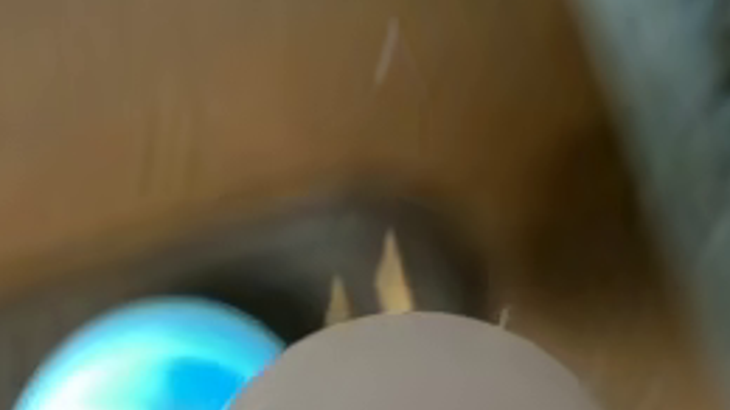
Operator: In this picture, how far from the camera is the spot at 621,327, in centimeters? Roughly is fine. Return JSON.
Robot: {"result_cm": 31}
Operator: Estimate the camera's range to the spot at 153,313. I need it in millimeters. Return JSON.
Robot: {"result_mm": 362}
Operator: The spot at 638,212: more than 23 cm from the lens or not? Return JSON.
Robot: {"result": true}
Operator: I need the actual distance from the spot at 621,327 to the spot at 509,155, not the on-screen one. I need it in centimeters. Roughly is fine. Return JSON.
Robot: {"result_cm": 8}
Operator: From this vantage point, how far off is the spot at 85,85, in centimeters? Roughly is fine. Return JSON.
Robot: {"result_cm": 41}
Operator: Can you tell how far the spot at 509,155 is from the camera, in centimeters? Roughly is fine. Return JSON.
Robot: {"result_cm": 34}
